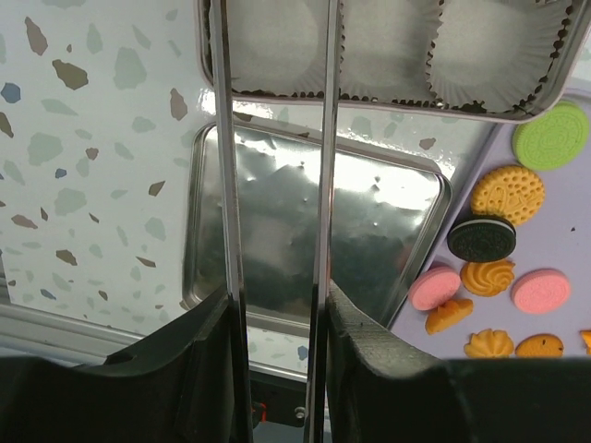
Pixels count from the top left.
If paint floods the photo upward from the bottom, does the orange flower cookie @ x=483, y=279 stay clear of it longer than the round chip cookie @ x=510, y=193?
No
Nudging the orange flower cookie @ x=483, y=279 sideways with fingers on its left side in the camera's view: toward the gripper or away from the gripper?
Away from the gripper
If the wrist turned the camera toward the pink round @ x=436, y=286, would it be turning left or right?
Right
